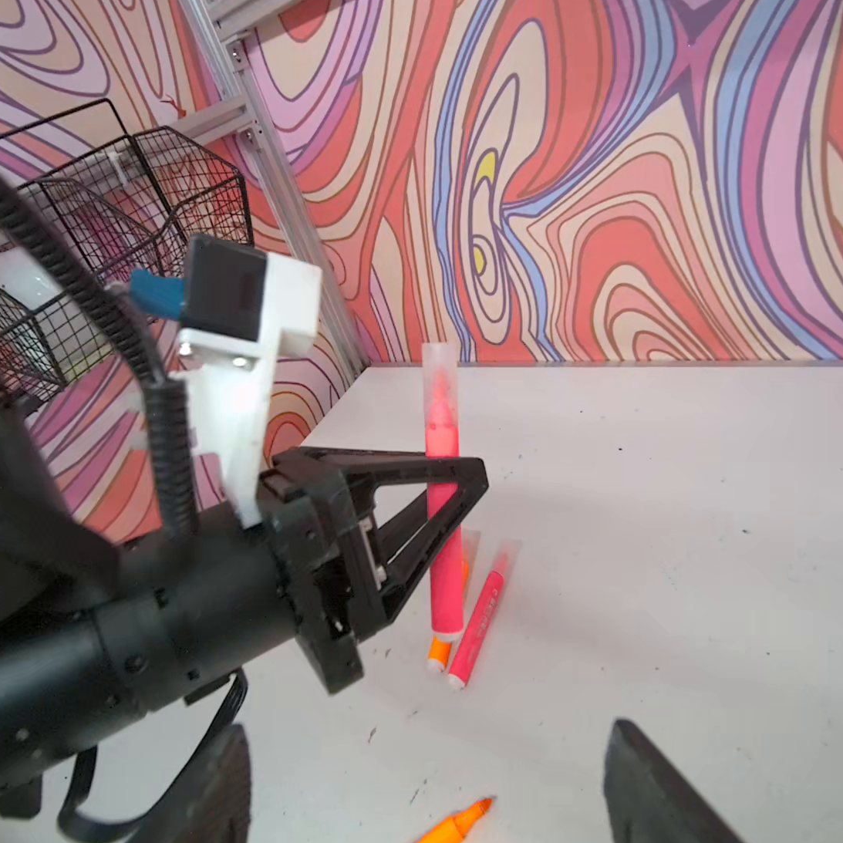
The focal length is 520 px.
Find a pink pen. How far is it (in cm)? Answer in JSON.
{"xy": [461, 665], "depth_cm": 40.8}
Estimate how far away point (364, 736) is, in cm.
40.1
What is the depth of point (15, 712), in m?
0.157
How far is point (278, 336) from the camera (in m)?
0.185
